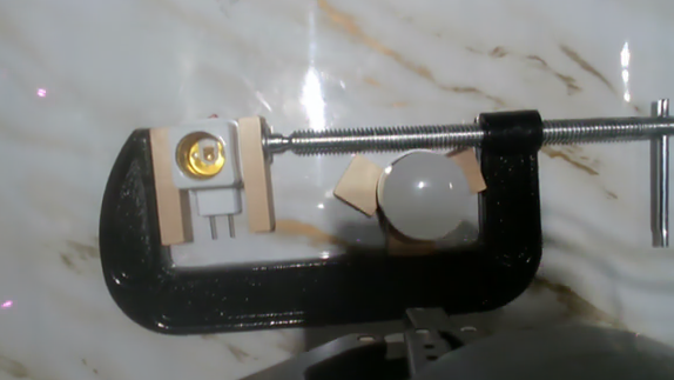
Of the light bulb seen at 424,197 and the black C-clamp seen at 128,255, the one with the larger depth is the black C-clamp.
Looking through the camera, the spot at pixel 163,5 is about 14.3 inches away.
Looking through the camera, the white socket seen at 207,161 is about 13.2 inches away.
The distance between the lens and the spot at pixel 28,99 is 14.3 inches.
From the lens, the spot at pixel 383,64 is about 14.5 inches away.
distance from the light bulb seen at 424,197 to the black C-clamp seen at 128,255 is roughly 8.0 inches
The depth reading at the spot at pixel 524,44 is 14.6 inches.
